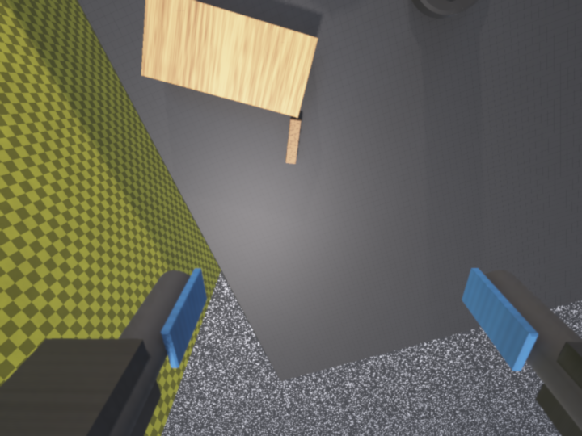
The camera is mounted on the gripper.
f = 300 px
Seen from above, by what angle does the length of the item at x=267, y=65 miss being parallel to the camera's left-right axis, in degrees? 14
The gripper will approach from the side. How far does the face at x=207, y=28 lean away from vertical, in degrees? 90
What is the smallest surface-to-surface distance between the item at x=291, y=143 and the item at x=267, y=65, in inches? 0.2
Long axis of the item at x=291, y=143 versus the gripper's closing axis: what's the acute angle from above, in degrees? 82
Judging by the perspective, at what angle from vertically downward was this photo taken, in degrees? 23
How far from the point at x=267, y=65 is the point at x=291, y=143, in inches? 3.8
